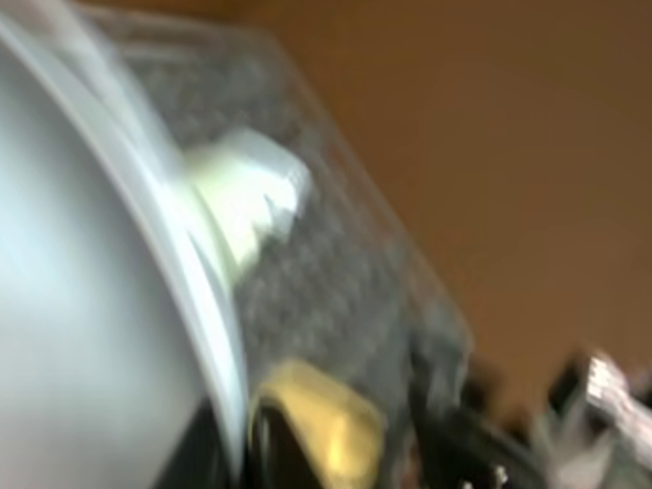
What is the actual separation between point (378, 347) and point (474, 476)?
361mm

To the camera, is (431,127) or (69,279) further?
(431,127)

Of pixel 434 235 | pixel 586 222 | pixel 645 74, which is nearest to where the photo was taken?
pixel 645 74

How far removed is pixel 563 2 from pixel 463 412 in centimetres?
65.4

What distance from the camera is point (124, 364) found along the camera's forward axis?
113 millimetres

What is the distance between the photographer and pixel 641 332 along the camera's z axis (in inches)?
35.94

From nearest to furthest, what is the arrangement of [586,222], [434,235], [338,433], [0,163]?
[0,163], [338,433], [586,222], [434,235]

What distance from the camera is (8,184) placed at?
11.2cm

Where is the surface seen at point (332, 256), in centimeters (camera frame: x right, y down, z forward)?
(0.5, 1.4, 75.2)

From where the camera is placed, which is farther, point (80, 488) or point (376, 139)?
point (376, 139)

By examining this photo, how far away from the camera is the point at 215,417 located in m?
0.083

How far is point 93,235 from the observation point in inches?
4.36

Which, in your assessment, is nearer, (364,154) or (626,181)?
(626,181)

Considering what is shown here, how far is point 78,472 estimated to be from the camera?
118 millimetres

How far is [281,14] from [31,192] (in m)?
0.907

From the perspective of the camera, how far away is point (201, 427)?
0.259 feet

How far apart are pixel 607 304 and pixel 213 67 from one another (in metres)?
0.635

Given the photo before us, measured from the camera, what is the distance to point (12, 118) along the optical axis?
10.8 centimetres

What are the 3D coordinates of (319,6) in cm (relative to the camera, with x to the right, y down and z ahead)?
(-1.2, -36.4, 92.8)

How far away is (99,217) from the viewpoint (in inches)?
4.30

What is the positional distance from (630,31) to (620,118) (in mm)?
110

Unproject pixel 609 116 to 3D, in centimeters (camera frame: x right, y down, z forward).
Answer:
(36.9, -17.0, 85.3)

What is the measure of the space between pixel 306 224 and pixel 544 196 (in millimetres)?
372
